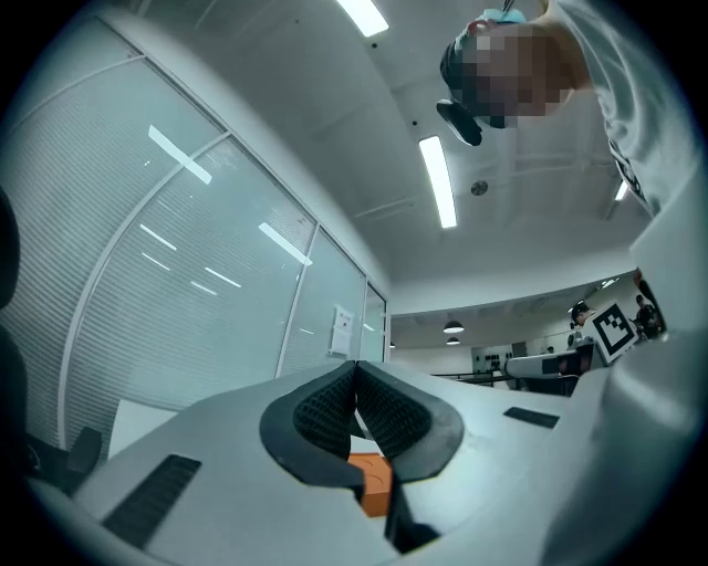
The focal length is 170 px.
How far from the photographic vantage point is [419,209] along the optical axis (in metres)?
2.85

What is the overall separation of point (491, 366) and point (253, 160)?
32.665 ft

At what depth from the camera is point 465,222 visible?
2.95 m

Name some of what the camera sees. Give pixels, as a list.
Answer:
- orange container [378, 483]

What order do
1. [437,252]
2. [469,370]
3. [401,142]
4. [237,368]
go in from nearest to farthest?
[237,368] < [401,142] < [437,252] < [469,370]

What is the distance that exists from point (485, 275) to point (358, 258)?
2.59 metres

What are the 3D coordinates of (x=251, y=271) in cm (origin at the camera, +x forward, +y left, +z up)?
(101.0, 69.1, 6.8)

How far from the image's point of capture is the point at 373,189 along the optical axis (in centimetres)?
262.5

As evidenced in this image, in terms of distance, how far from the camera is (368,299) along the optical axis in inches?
106.57

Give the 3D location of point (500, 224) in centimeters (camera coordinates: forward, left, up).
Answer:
(280.5, -310.9, 121.4)

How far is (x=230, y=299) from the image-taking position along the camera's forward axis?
85.7 centimetres

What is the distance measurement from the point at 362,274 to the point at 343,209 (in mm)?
1005

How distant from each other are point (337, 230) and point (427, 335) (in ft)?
20.76

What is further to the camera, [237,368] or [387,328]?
[387,328]

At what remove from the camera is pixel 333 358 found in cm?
160.6

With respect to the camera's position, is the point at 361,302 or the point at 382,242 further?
the point at 382,242

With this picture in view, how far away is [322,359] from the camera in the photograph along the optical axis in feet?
4.79

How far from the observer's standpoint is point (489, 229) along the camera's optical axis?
2.97 meters
